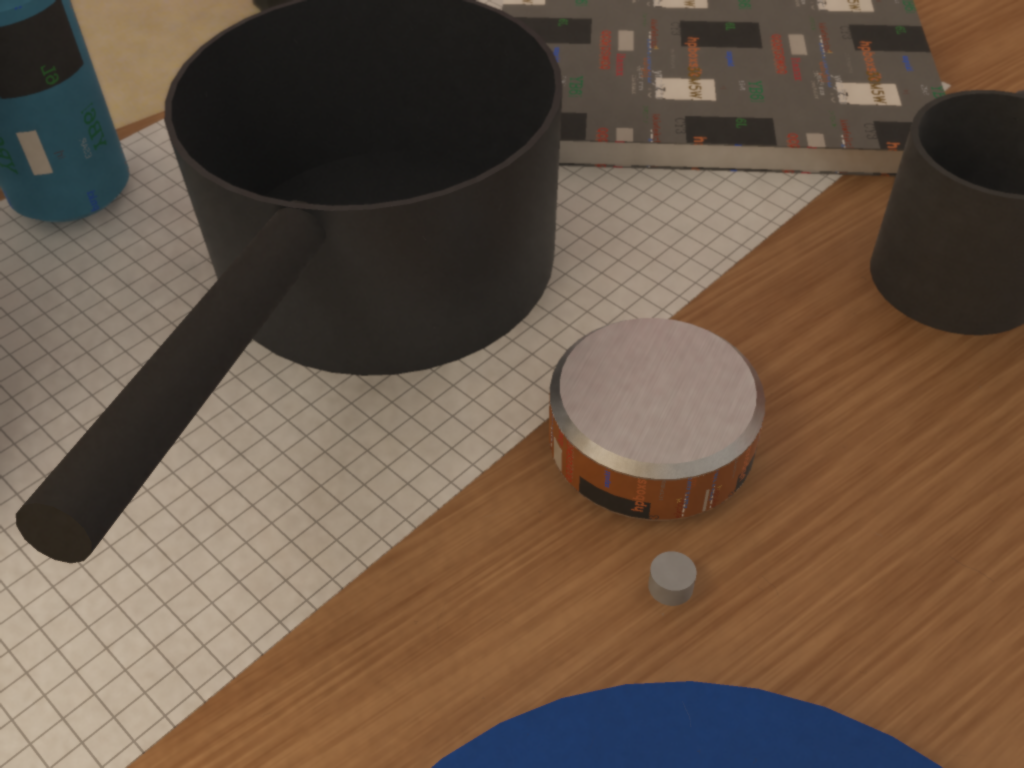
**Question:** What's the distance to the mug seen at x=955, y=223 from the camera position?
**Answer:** approx. 44.9cm

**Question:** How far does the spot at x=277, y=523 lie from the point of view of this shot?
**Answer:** approx. 42.3cm

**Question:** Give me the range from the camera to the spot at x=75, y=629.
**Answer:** approx. 39.3cm

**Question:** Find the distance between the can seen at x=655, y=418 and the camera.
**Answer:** approx. 41.0cm

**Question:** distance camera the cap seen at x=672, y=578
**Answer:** approx. 39.1cm

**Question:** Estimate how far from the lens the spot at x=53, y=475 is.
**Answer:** approx. 28.7cm

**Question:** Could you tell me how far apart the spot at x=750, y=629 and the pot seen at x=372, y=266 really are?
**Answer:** approx. 20.0cm

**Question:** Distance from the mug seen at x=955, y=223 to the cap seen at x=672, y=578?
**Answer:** approx. 19.7cm

